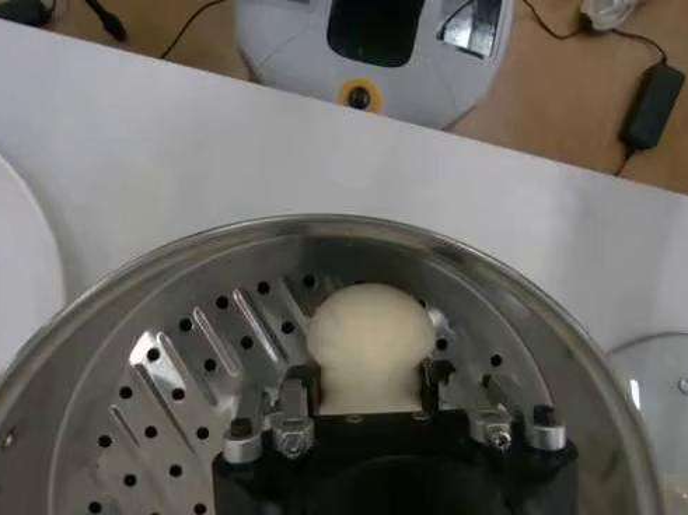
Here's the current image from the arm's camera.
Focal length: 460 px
Question: Of point (97,386) and point (401,147), which has the smaller depth?
Answer: Point (97,386).

Question: Estimate depth: point (177,354). (in mm)
Answer: 244 mm.

Question: Does point (648,111) or point (583,290) sit farther from the camera?
Answer: Point (648,111).

Question: Any idea how far point (60,164) is from point (648,111)? (in mm)
Answer: 1286 mm.

Question: What's the distance from my viewpoint to point (559,234)? (in mm)
Answer: 415 mm.

Question: depth of point (60,164)
(in mm)
Answer: 371 mm.

